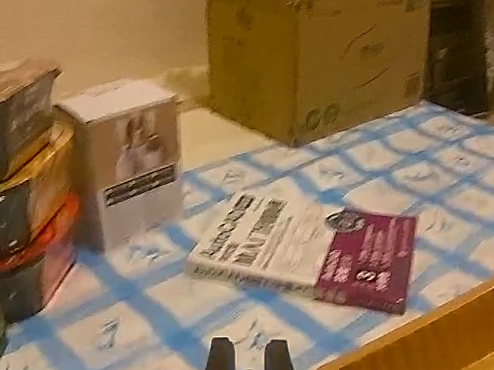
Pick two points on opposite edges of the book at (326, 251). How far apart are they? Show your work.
Actual size ≈ 25.9 cm
Edges: (205, 232), (411, 266)
Size in pixels = √((411 - 205)² + (266 - 232)²) = 209 px
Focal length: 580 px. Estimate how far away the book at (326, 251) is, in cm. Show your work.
Distance = focal length × actual size / size in pixels = 580 × 25.9 / 209 = 71.9 cm
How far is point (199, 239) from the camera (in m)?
0.746
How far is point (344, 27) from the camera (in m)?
0.984
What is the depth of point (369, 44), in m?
1.044
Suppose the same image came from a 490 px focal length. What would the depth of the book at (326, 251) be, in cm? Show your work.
Distance = focal length × actual size / size in pixels = 490 × 25.9 / 209 = 60.7 cm
